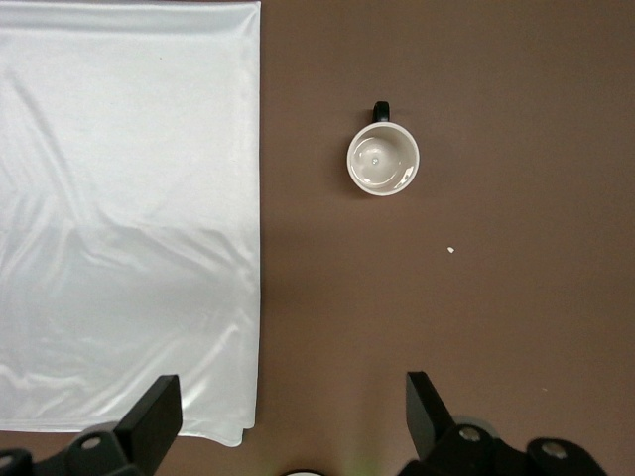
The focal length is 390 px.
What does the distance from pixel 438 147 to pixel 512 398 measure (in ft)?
1.45

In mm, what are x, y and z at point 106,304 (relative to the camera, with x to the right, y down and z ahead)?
(-356, 109, 637)

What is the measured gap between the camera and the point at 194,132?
1.925 feet

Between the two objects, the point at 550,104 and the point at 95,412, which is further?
the point at 95,412

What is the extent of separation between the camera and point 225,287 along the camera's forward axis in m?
0.63

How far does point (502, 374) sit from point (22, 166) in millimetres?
849

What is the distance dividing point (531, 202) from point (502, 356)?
0.845ft

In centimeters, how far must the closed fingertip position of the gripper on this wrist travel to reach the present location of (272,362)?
51.4

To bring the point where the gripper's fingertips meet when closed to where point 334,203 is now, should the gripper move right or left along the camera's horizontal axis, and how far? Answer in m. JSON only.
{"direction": "right", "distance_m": 0.034}

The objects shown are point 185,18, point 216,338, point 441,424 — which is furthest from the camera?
point 216,338

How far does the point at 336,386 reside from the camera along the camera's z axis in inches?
25.80

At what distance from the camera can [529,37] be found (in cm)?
55.0

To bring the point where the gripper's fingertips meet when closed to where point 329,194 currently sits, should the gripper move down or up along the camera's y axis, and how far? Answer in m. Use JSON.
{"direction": "up", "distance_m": 0.129}

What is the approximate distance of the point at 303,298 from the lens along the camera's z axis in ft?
2.07

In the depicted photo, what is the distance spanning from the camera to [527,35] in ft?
1.80

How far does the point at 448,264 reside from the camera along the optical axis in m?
0.61

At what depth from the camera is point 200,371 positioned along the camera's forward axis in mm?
656

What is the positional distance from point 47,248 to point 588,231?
2.846 feet

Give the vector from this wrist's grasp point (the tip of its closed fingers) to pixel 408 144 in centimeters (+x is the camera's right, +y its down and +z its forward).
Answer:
(13.3, -19.2, 36.8)

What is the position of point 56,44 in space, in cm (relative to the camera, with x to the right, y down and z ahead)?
(-39.3, -29.1, 56.6)

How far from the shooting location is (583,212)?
0.59 meters

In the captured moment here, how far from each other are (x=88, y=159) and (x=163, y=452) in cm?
59.2

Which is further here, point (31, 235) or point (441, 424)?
point (31, 235)

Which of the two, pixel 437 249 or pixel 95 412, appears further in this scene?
pixel 95 412

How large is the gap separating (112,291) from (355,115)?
1.592 feet

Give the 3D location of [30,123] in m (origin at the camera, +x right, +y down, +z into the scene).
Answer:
(-0.446, -0.179, 0.586)

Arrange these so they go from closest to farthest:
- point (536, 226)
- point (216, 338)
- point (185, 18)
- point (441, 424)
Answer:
point (441, 424)
point (185, 18)
point (536, 226)
point (216, 338)
